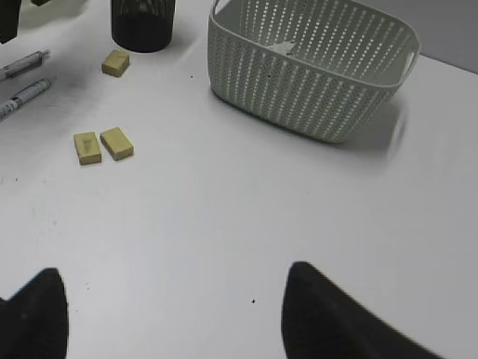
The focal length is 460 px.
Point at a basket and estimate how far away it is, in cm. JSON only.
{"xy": [313, 67], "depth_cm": 42.9}
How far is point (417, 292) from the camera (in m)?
0.397
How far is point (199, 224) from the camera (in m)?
0.418
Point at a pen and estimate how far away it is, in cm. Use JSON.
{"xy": [33, 60], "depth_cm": 52.5}
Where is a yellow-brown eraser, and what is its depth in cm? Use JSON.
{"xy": [119, 146], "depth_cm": 45.3}
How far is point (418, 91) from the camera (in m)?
0.580
